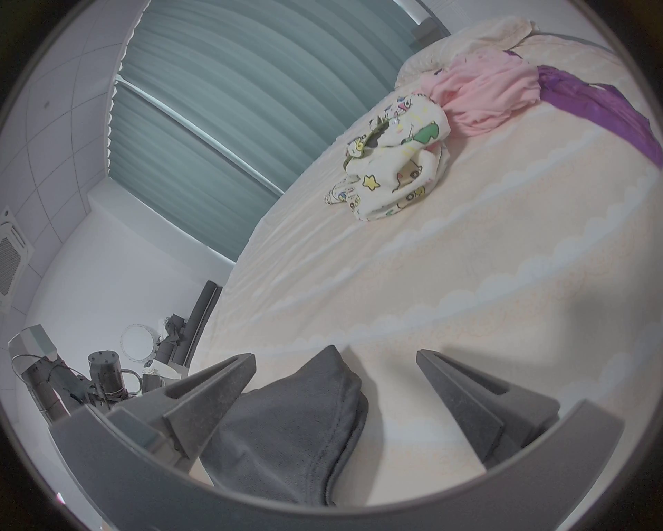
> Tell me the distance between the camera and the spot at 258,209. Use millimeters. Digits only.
1871
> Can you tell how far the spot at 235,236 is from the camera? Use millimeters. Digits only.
2222
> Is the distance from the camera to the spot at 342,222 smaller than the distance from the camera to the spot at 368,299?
no
